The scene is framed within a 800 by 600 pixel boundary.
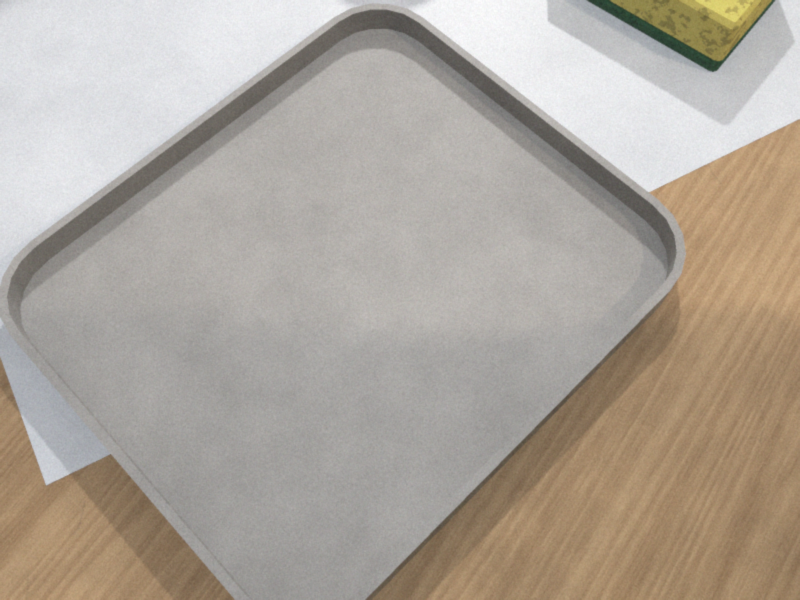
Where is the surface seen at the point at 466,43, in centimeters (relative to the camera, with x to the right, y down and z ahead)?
(2.9, -11.3, 38.0)

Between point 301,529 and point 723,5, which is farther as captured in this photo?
point 723,5

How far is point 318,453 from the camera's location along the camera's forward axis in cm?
30.1

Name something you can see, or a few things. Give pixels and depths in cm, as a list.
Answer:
- tray (340, 303): 32.5 cm

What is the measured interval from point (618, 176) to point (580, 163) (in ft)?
0.061

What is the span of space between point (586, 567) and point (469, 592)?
0.131 ft

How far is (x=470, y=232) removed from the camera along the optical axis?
337 mm

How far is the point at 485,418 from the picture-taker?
306 millimetres

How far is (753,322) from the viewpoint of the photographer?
324mm

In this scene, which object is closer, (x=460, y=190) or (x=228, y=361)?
(x=228, y=361)

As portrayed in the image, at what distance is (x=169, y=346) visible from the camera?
1.044 feet

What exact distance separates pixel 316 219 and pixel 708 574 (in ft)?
0.625

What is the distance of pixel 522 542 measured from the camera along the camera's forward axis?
291 mm

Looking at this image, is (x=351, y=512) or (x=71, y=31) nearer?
(x=351, y=512)

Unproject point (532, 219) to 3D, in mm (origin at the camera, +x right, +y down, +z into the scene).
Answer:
(52, -32, 339)

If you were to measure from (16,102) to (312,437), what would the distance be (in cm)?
19.9

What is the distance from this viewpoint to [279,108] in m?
0.363

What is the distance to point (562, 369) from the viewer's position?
0.313m
